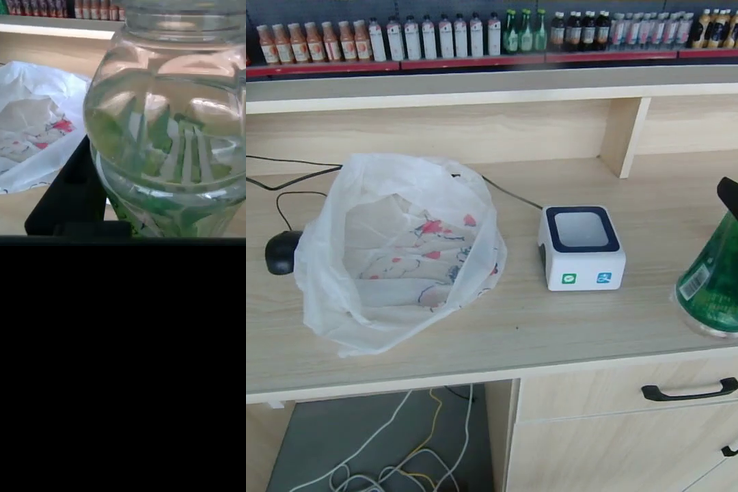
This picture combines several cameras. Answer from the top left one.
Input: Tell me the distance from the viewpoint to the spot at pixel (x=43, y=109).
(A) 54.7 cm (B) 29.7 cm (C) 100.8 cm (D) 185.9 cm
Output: A
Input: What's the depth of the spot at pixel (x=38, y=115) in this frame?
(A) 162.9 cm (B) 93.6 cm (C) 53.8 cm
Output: C
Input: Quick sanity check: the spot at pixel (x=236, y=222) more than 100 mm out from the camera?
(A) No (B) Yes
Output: B
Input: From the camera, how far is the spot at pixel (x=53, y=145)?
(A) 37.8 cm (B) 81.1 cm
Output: A
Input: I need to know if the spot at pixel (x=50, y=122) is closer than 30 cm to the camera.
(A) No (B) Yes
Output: A
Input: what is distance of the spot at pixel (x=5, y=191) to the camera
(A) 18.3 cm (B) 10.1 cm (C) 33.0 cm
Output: C
